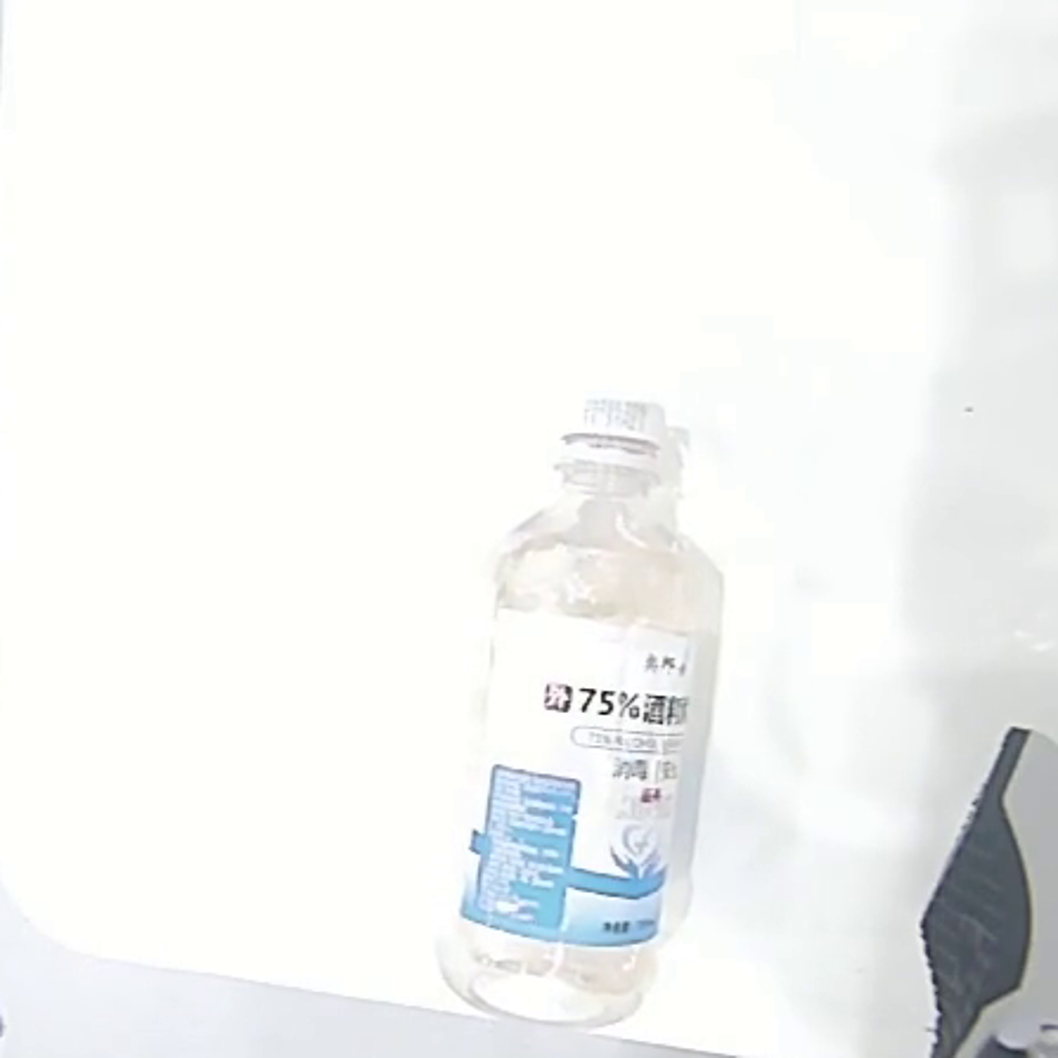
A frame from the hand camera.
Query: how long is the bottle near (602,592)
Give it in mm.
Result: close to 178 mm
